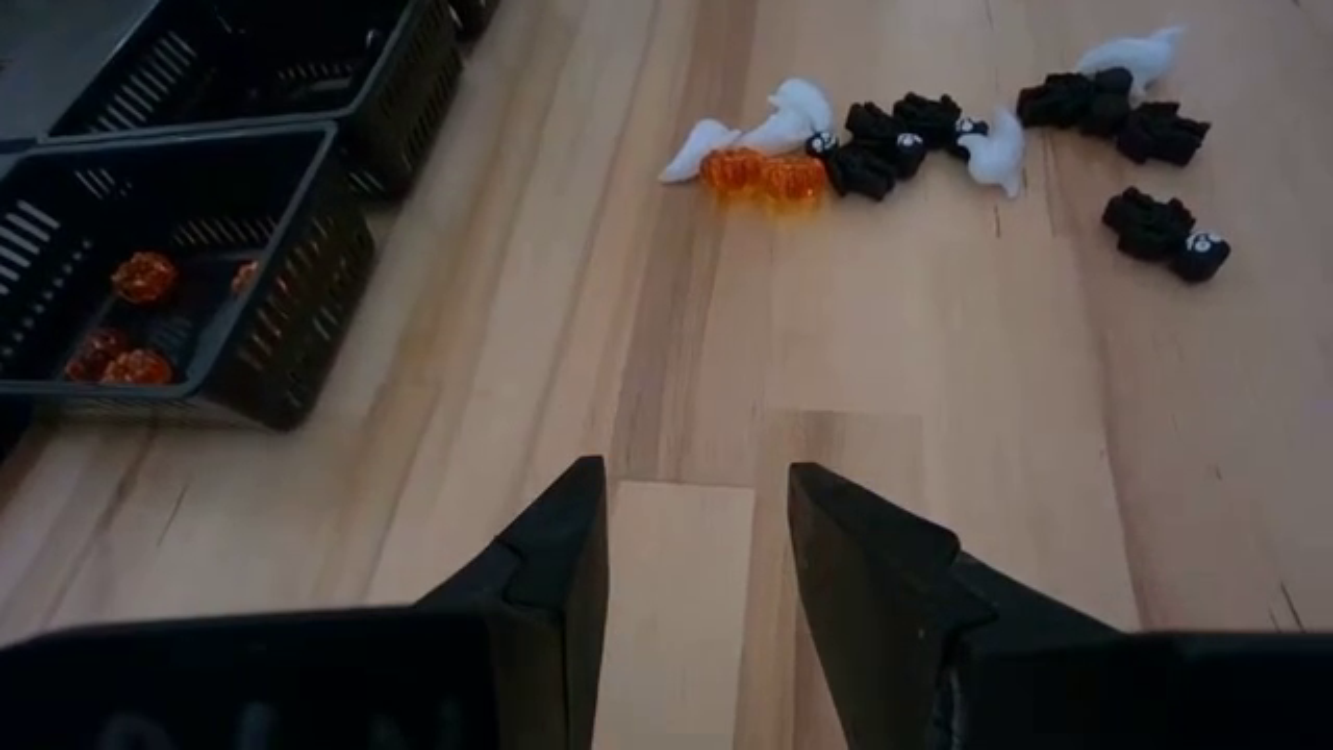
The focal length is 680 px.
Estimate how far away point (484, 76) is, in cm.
31.7
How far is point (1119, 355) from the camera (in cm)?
18.5
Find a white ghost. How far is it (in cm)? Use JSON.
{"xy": [992, 148], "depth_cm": 22.0}
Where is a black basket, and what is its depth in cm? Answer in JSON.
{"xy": [230, 63], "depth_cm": 33.8}
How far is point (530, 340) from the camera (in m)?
0.230
